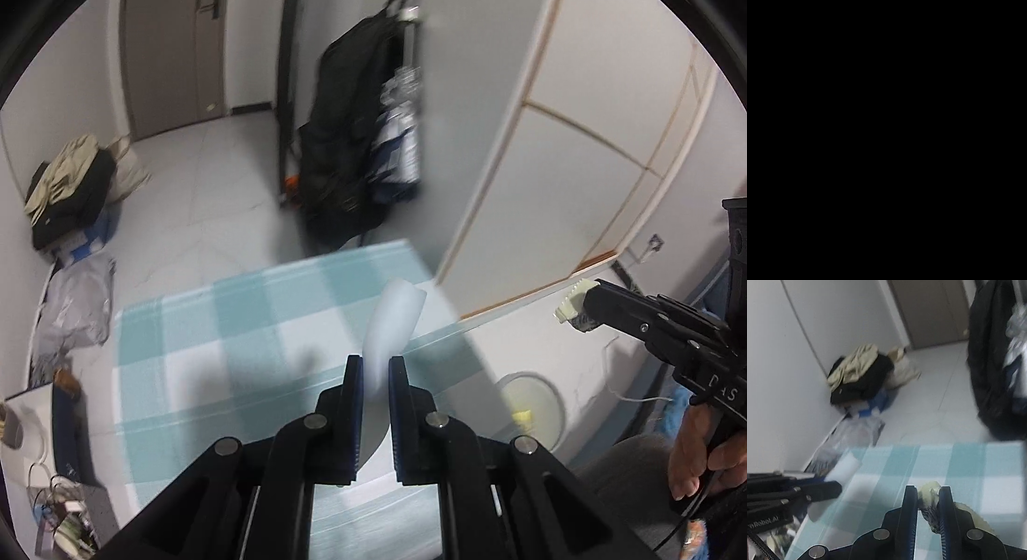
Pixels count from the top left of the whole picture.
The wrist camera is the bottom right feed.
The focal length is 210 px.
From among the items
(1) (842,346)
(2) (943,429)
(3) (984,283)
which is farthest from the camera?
(1) (842,346)

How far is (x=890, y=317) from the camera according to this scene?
2397 millimetres

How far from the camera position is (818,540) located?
14.46 inches

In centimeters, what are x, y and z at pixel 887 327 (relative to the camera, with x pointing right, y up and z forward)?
(-3.5, 108.3, 232.5)

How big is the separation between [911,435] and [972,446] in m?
0.827

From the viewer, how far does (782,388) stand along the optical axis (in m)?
1.243

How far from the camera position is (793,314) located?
4.266ft

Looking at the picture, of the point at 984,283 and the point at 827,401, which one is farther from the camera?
the point at 827,401

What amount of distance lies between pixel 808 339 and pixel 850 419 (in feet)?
2.257

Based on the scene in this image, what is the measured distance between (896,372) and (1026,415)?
132.8cm

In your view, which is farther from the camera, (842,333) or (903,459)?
(842,333)

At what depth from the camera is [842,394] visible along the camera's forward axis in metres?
1.382

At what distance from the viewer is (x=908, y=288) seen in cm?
217.0

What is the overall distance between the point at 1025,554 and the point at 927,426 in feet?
3.874

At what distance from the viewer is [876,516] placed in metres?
0.363

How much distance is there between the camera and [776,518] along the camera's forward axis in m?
0.124

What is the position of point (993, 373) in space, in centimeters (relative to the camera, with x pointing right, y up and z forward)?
(24.0, 11.3, 43.7)
